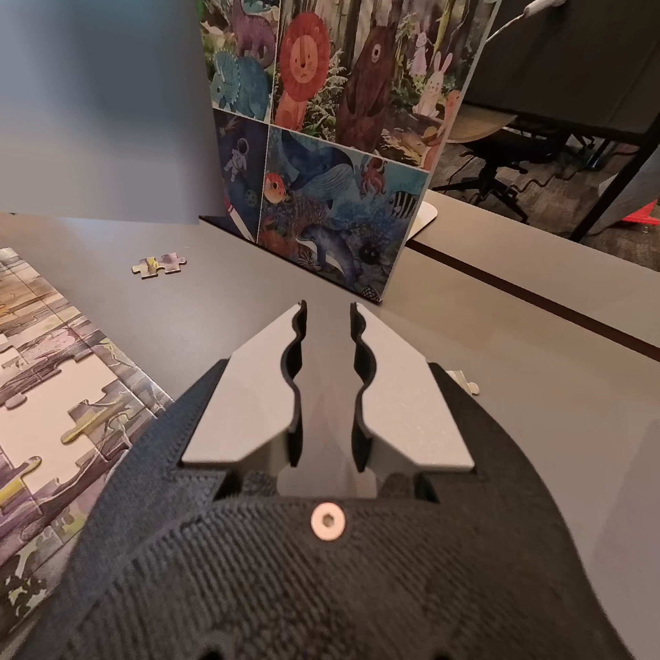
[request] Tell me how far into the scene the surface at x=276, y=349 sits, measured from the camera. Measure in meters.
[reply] roughly 0.098 metres
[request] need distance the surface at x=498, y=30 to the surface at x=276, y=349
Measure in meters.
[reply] roughly 0.234 metres
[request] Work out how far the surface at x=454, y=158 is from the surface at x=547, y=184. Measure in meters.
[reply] roughly 0.827 metres
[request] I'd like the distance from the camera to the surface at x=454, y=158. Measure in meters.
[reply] roughly 2.623 metres
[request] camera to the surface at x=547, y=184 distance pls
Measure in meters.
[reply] roughly 2.423 metres
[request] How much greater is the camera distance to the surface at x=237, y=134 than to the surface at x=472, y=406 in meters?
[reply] roughly 0.188 metres
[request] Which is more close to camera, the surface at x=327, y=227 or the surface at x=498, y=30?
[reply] the surface at x=498, y=30
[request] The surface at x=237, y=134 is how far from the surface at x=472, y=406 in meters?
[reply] roughly 0.309 metres
